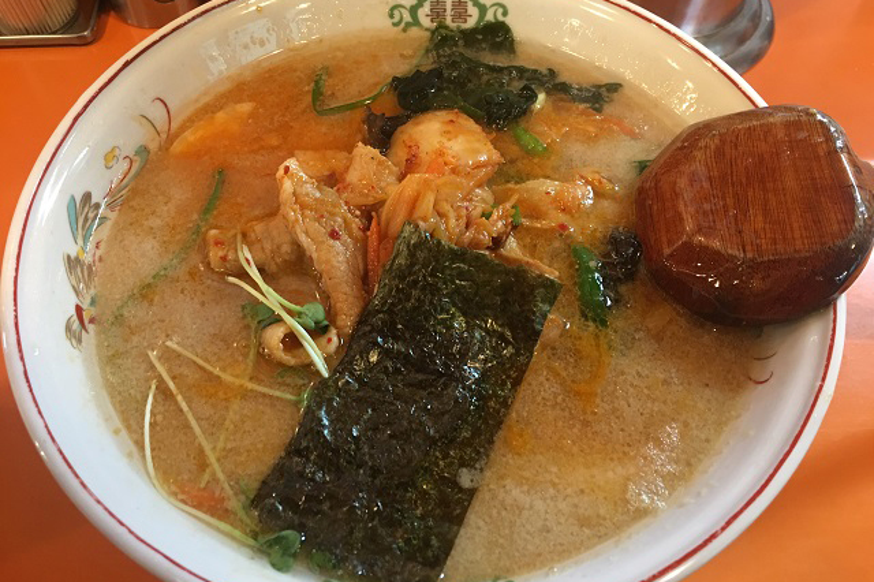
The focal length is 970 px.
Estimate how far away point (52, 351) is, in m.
0.235
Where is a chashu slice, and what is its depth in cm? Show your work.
Location: (327, 241)
Opposite edges: (291, 157), (357, 321)
Span in pixels = √((357 − 291)² + (321 − 157)²) = 177 px
Real span ≈ 4.7 cm
Distance from the camera = focal length × real span / span in pixels = 970 × 4.7 / 177 = 25.8 cm
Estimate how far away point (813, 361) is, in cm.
23.8
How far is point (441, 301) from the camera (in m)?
0.243
